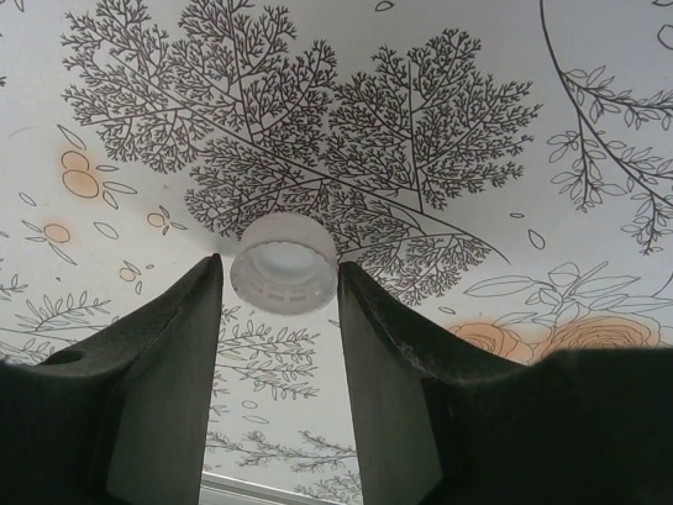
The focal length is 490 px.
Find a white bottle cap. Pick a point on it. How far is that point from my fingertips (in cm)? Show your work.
Where the fingertips would meet: at (279, 269), depth: about 14.9 cm
White bottle cap: at (284, 271), depth: about 14.7 cm
Forward = object depth - fingertip depth = 14.7 - 14.9 = -0.2 cm
Right of the fingertips: about 0.2 cm
Down from the fingertips: about 0.0 cm
Straight-line distance = sqrt(forward^2 + right^2 + down^2) = sqrt((-0.2)^2 + 0.2^2 + 0.0^2) = 0.3 cm
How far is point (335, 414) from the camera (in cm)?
20.3
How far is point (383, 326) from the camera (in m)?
0.092
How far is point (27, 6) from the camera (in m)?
0.115
